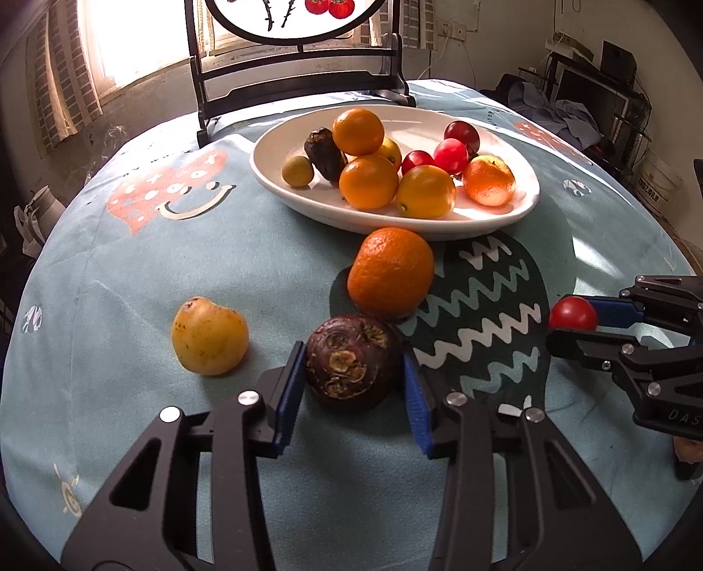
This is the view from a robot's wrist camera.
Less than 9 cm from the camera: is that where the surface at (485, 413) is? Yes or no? yes
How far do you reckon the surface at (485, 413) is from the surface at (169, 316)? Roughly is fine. 17 cm
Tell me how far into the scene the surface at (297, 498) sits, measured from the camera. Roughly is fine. 8 cm
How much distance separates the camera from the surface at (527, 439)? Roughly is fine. 5 cm
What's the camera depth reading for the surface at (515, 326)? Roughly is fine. 14 cm
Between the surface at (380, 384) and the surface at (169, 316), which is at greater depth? the surface at (169, 316)
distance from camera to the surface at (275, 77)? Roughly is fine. 79 cm
